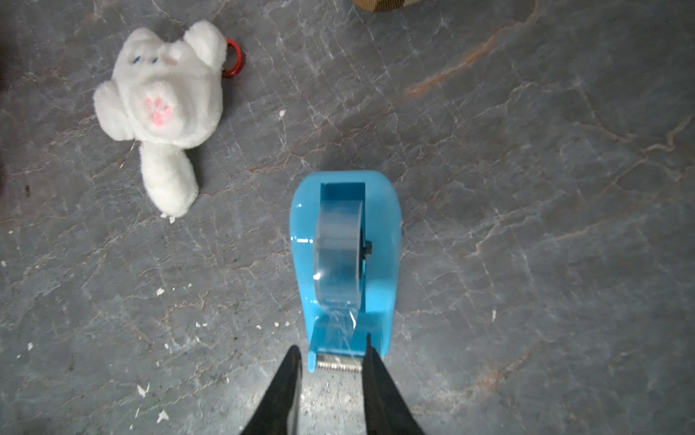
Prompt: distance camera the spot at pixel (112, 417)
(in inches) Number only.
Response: 7.5

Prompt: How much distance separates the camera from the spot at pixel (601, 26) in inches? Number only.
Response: 5.1

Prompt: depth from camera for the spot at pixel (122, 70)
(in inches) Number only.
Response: 5.4

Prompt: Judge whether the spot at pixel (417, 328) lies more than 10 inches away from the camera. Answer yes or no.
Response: No.

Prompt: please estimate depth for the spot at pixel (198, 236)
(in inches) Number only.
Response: 6.8

